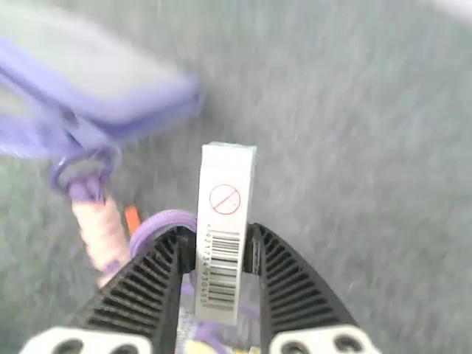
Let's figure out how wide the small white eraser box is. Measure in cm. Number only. 1.7
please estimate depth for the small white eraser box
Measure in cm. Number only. 11.3
